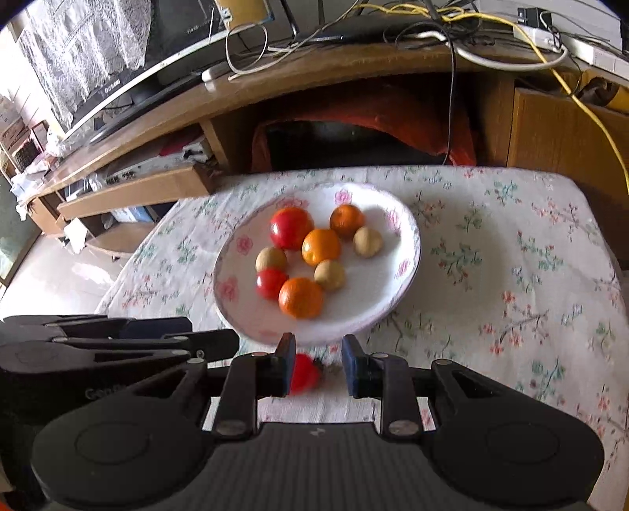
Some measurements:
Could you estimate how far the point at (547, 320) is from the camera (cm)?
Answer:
About 17.2 cm.
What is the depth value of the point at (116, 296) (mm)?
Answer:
About 322 mm.
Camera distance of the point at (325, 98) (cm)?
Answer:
About 40.2 cm.
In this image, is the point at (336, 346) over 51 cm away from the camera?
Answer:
No.
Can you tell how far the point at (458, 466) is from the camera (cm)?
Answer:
About 4.2 cm.
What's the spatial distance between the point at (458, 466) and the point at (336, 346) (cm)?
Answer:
About 18.3 cm.
